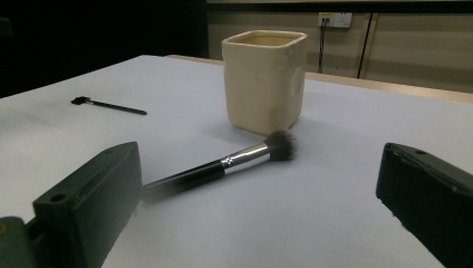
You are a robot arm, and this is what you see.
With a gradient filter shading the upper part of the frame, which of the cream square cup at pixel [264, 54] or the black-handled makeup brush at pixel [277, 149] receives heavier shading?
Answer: the cream square cup
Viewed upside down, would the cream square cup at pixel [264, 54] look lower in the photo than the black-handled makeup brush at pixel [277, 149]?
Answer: yes
